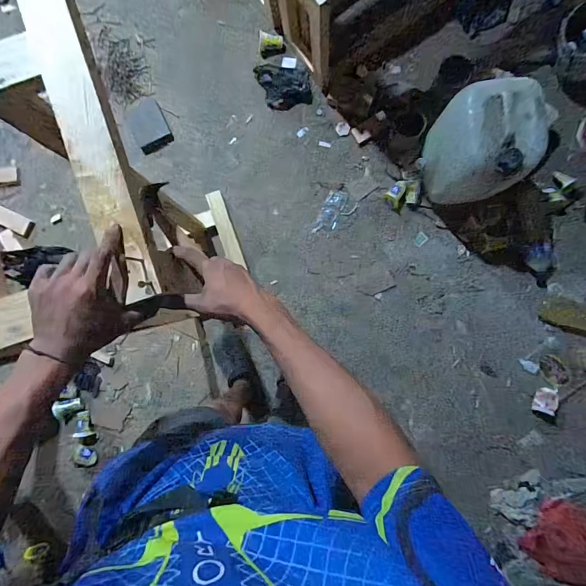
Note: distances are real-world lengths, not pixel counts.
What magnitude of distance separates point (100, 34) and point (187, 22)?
0.361 meters

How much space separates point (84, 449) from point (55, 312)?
128.6cm

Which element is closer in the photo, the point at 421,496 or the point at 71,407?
the point at 421,496

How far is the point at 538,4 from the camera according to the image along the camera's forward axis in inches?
56.94

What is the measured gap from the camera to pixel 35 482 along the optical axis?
1.392 metres

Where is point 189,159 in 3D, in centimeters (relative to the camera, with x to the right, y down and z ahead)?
(-42.1, -54.4, 144.6)

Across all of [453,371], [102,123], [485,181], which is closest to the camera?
[102,123]

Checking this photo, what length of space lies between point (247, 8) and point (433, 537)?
188.3cm

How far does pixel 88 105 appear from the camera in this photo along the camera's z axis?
0.429 metres

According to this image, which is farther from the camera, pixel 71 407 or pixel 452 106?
pixel 71 407

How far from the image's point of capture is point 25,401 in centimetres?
34.8

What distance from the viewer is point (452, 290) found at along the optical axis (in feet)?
4.647

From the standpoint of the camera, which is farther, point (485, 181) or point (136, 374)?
point (136, 374)

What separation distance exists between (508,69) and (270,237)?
1.200 m

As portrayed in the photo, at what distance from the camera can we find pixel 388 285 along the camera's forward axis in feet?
4.658

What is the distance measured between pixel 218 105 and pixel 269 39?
32.3 centimetres

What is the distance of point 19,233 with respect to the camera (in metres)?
1.432

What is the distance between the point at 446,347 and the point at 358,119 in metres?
0.971

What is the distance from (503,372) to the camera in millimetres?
1368

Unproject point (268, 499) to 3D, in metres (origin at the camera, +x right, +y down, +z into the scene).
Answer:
(-0.028, 0.235, 0.405)

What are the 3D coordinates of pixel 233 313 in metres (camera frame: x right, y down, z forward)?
(-0.076, 0.026, 0.457)

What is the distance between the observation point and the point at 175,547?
0.950 ft

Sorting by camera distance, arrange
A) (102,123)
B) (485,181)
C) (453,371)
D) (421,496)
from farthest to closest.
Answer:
(453,371), (485,181), (102,123), (421,496)
